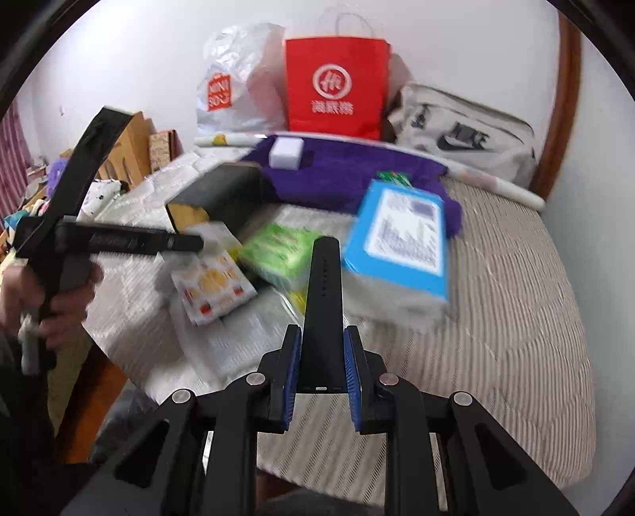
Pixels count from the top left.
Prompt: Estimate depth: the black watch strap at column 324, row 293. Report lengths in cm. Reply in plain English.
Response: In camera coordinates, the black watch strap at column 324, row 293 has a depth of 13.8 cm.

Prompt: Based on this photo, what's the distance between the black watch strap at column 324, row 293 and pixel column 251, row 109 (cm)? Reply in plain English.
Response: The direct distance between the black watch strap at column 324, row 293 and pixel column 251, row 109 works out to 55.1 cm.

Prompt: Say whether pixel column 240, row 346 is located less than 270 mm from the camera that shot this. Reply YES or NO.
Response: YES

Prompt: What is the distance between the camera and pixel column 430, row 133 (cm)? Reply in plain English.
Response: The camera is separated from pixel column 430, row 133 by 42.2 cm.

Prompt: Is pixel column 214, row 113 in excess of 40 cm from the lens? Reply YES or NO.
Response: YES

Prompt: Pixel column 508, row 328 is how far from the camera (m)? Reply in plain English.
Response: The depth of pixel column 508, row 328 is 0.205 m.

